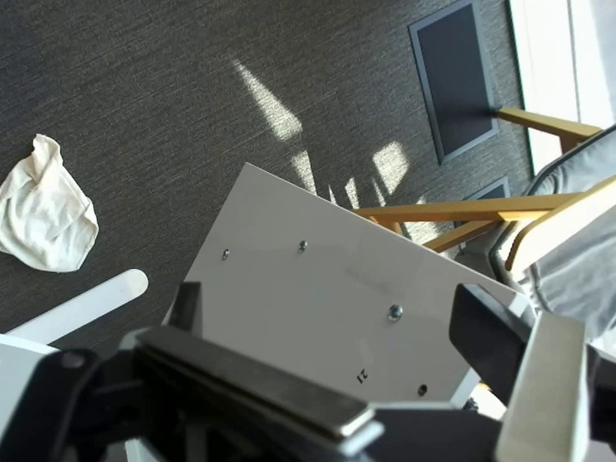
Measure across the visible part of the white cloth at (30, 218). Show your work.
Real size ≈ 27.4 cm
Opposite edges: (0, 187), (78, 268)
Size in pixels = sqrt((78 - 0)^2 + (268 - 187)^2) = 112 px
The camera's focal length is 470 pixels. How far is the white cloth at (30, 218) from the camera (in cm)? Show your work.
Distance = focal length * real size / size in pixels = 470 * 27.4 / 112 = 115.0 cm
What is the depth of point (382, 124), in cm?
146.8
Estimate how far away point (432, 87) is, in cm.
150.6
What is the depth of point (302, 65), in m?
1.305
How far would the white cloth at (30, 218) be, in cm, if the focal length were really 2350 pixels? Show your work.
Distance = focal length * real size / size in pixels = 2350 * 27.4 / 112 = 574.9 cm
